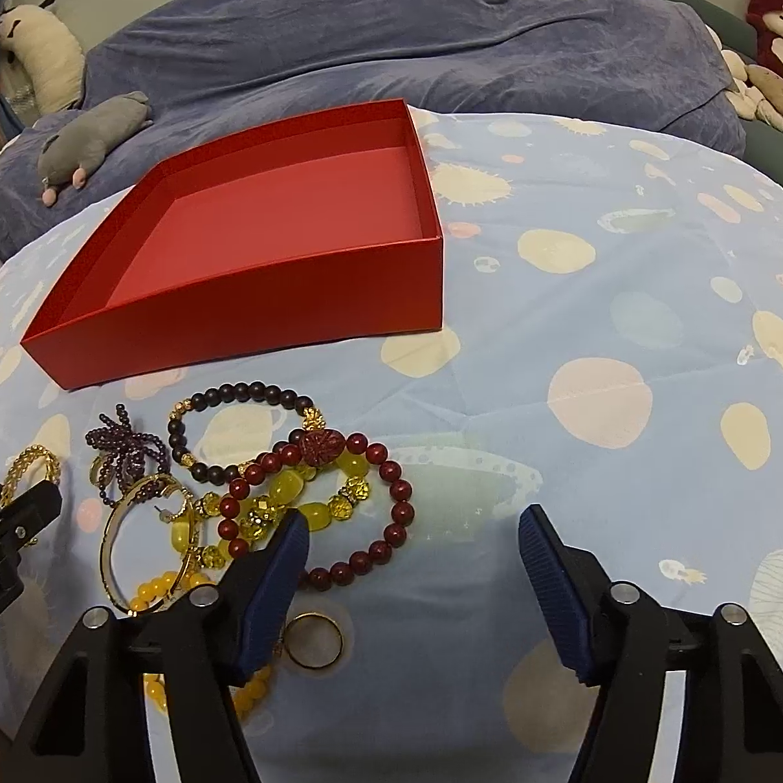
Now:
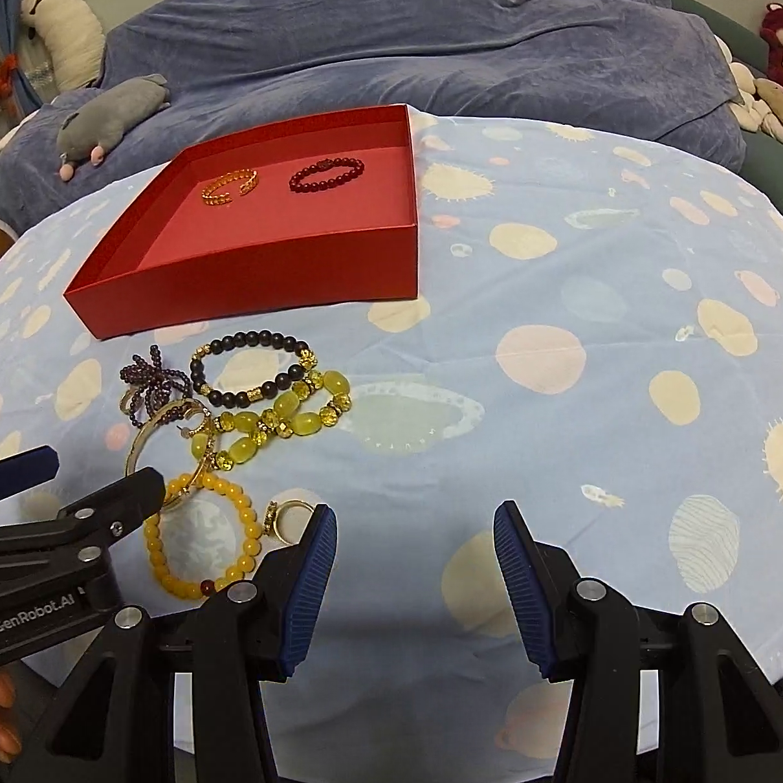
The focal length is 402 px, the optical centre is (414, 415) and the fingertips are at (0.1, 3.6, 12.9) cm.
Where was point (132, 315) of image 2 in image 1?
[101, 361]
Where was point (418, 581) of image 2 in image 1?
[474, 700]
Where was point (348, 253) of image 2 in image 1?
[355, 276]
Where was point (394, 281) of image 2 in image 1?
[412, 309]
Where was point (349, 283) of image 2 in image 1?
[357, 313]
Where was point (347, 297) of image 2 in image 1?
[355, 331]
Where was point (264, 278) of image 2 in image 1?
[251, 314]
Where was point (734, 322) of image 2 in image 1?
out of view
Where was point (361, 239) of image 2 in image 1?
[370, 257]
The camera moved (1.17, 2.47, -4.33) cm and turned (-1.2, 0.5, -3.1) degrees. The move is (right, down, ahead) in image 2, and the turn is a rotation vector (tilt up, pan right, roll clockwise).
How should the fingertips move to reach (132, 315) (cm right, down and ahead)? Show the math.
In image 1: (101, 361)
Lens distortion: too large to triangulate
Estimated depth ~ 21.2 cm
Right of the camera ~ -18.7 cm
Down from the camera ~ -6.6 cm
From the fingertips = (right, down, depth) - fingertips = (-18.7, -6.6, 21.2) - (0.1, 3.6, 12.9) = (-18.8, -10.2, 8.3) cm
Between the fingers? no
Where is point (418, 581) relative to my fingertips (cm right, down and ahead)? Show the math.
In image 1: (474, 700)
Lens distortion: too large to triangulate
Estimated depth ~ 14.8 cm
Right of the camera ~ 0.2 cm
Down from the camera ~ 6.5 cm
From the fingertips = (right, down, depth) - fingertips = (0.2, 6.5, 14.8) - (0.1, 3.6, 12.9) = (0.1, 2.9, 1.9) cm
Between the fingers? no
